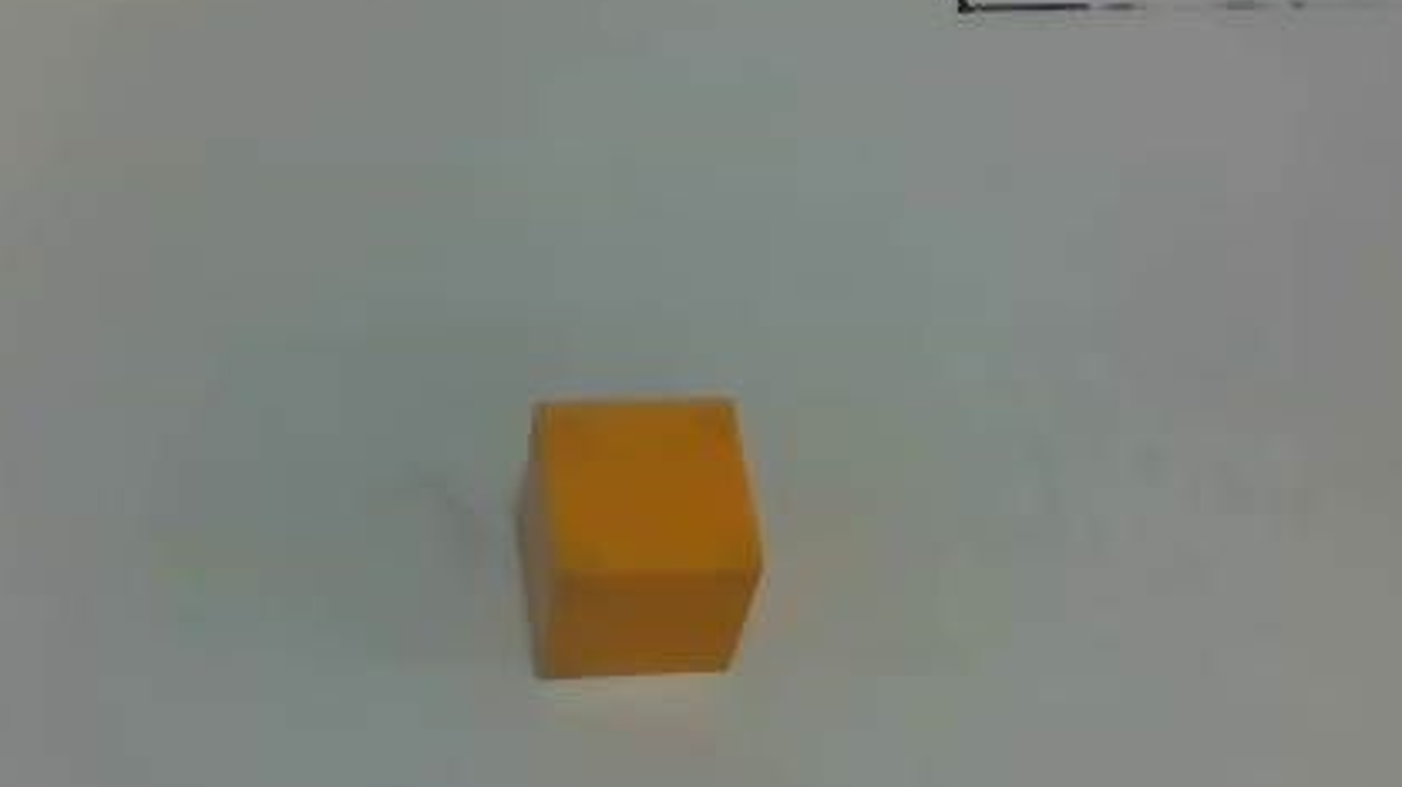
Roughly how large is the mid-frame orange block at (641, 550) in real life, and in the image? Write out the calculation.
True size ~ 5.2 cm
Opposite edges: (638, 403), (645, 675)
Size in the image = sqrt((645 - 638)**2 + (675 - 403)**2) = 272 px
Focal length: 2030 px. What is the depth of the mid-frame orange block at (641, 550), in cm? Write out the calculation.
Depth = focal length * true size / size in the image = 2030 * 5.2 / 272 = 38.8 cm
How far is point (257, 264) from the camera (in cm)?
45.0
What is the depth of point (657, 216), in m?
0.47
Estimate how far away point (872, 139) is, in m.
0.50
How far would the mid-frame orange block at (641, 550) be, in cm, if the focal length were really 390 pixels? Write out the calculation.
Depth = focal length * true size / size in the image = 390 * 5.2 / 272 = 7.5 cm
